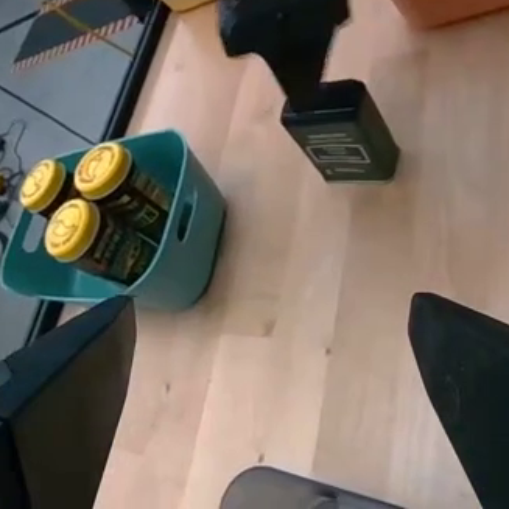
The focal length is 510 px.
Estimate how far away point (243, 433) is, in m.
0.352
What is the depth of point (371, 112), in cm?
33.4
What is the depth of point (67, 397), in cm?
7.3
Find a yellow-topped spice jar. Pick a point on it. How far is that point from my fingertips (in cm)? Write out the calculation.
Where the fingertips would meet: pixel (265, 321), depth: about 11.0 cm
Yellow-topped spice jar: pixel (47, 190), depth: about 43.4 cm
Forward = object depth - fingertip depth = 43.4 - 11.0 = 32.4 cm
Right of the fingertips: about -15.8 cm
Down from the fingertips: about -5.6 cm
Distance = sqrt(forward^2 + right^2 + down^2) = sqrt(32.4^2 + (-15.8)^2 + (-5.6)^2) = 36.5 cm
